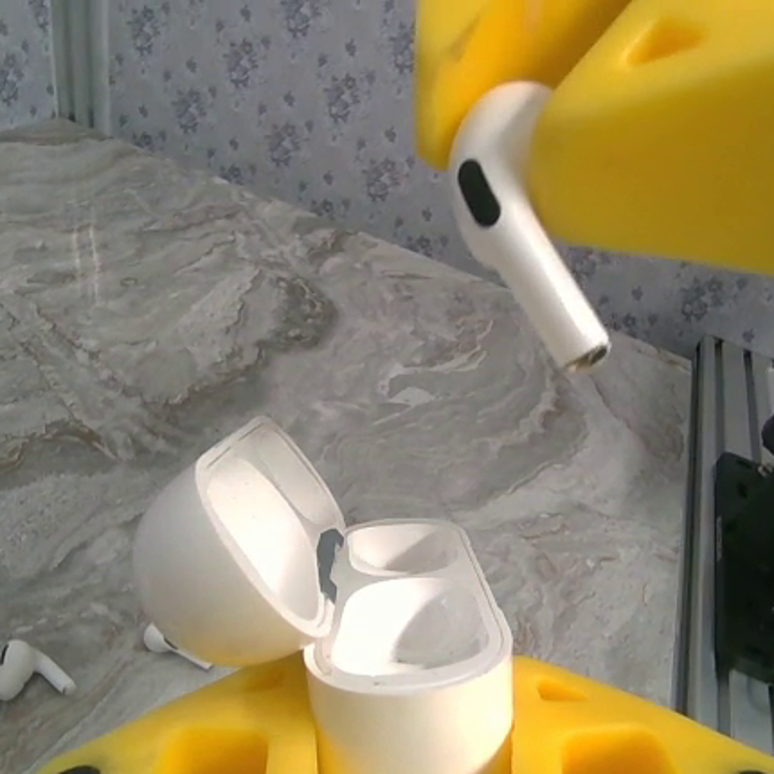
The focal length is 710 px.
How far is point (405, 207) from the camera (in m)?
0.749
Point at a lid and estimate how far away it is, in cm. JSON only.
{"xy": [274, 530], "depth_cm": 7.8}
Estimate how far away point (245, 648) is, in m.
0.067
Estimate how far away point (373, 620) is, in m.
0.071
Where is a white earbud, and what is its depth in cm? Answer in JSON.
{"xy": [501, 229], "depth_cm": 7.2}
